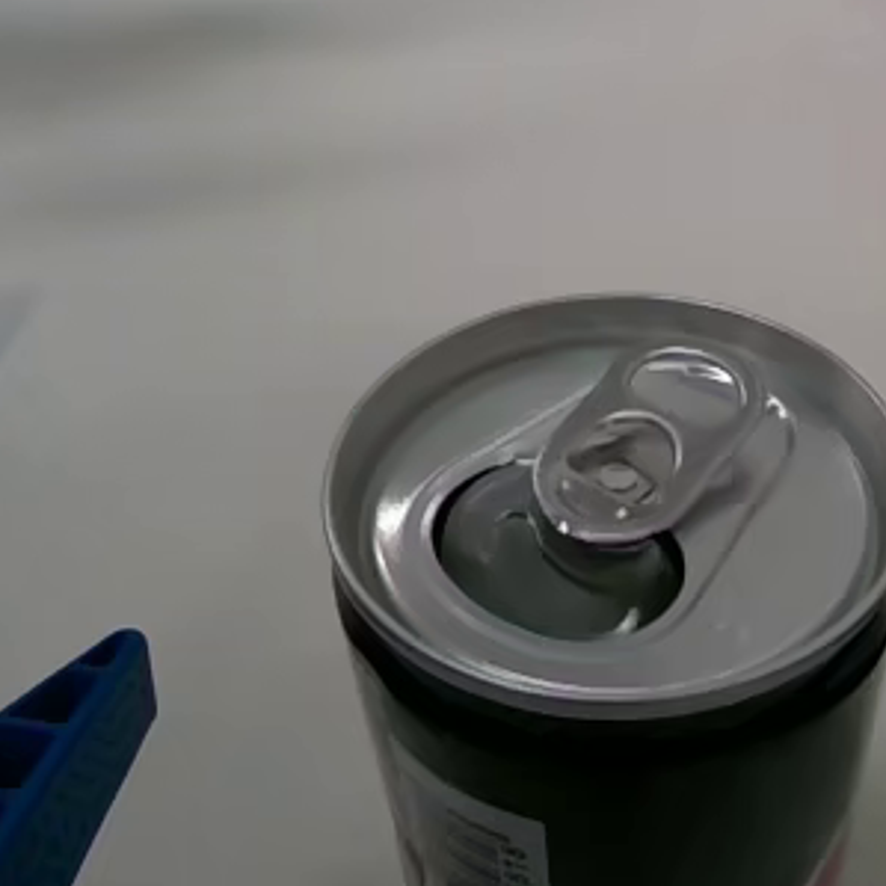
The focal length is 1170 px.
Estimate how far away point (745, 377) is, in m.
0.114
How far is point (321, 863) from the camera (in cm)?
18.3
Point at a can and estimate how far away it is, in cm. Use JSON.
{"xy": [617, 697], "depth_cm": 8.6}
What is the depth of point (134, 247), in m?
0.339
